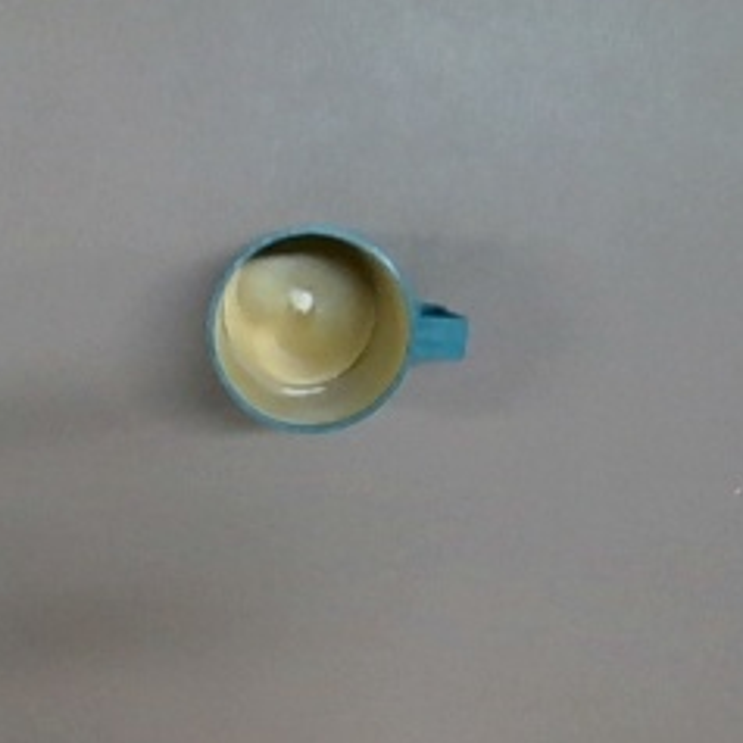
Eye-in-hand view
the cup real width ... 0.093 m
